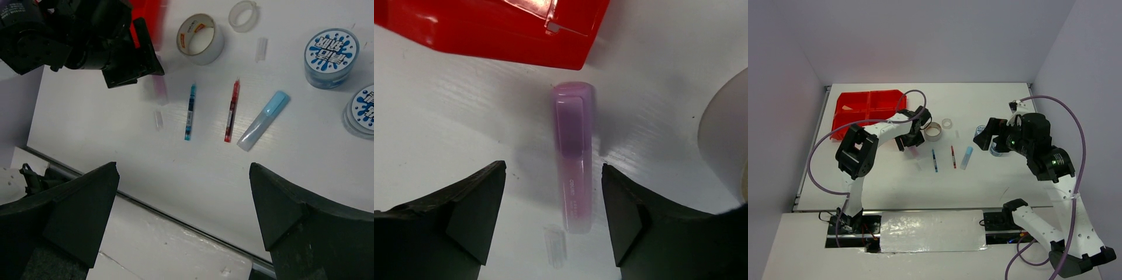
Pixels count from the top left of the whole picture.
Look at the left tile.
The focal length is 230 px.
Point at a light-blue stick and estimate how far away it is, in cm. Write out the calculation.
Position in the image: (263, 120)
Opposite edges: (241, 147), (285, 93)
Apparent size = √((285 - 241)² + (147 - 93)²) = 70 px
Physical size ≈ 11.8 cm
Depth = focal length × physical size / apparent size = 230 × 11.8 / 70 = 38.8 cm
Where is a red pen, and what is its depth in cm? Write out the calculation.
Position in the image: (231, 109)
Opposite edges: (227, 142), (237, 79)
Apparent size = √((237 - 227)² + (142 - 79)²) = 64 px
Physical size ≈ 11.7 cm
Depth = focal length × physical size / apparent size = 230 × 11.7 / 64 = 42.0 cm
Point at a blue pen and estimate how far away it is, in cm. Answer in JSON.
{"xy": [190, 111], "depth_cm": 46.6}
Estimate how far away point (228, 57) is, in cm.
44.2
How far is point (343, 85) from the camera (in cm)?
35.1
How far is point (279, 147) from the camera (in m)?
0.386
